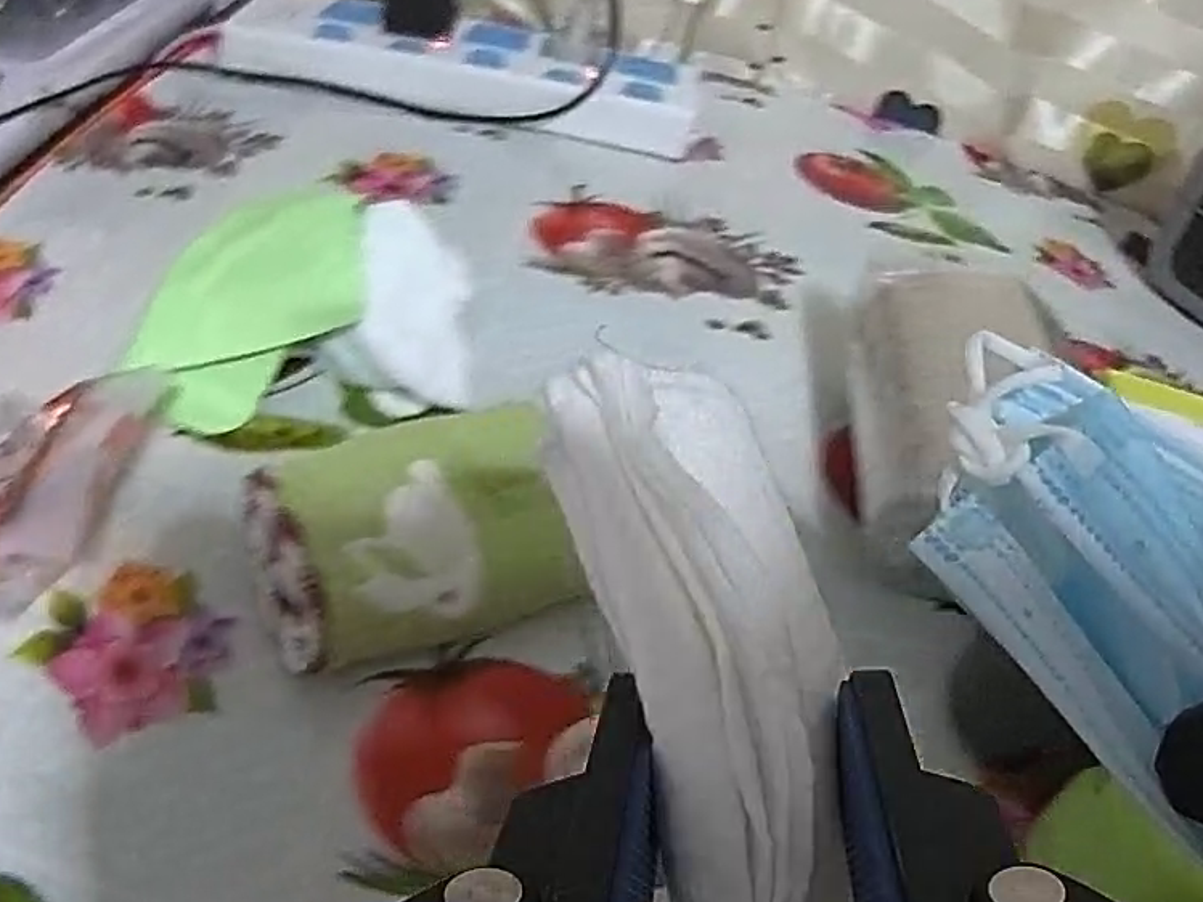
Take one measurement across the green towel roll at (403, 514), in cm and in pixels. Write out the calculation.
Physical span ≈ 5.5 cm
Edge pixels: (382, 429), (436, 646)
Apparent span = sqrt((436 - 382)^2 + (646 - 429)^2) = 224 px
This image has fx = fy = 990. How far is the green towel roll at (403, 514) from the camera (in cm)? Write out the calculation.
Depth = focal length * physical span / apparent span = 990 * 5.5 / 224 = 24.3 cm
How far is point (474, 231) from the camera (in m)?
0.39
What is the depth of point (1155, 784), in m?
0.13
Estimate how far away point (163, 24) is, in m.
0.48
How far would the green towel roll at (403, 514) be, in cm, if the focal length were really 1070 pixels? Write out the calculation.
Depth = focal length * physical span / apparent span = 1070 * 5.5 / 224 = 26.3 cm
